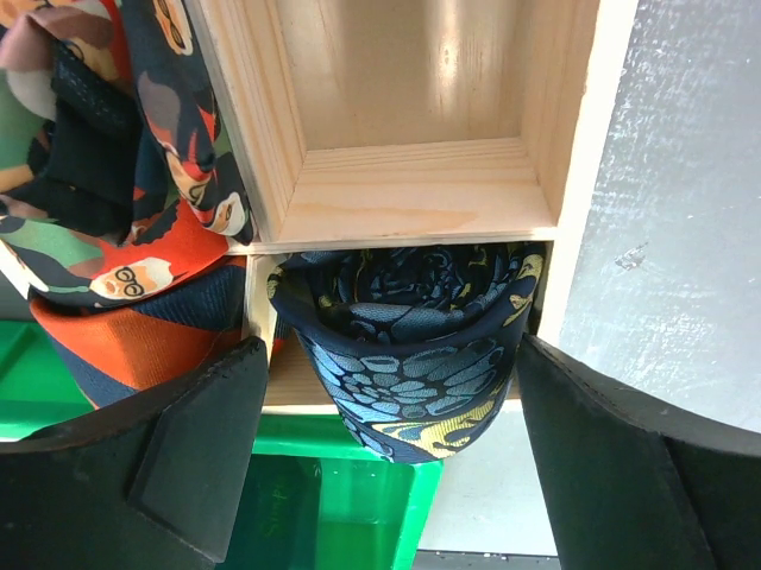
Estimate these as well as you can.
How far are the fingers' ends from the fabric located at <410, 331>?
Estimated at 3.3 centimeters.
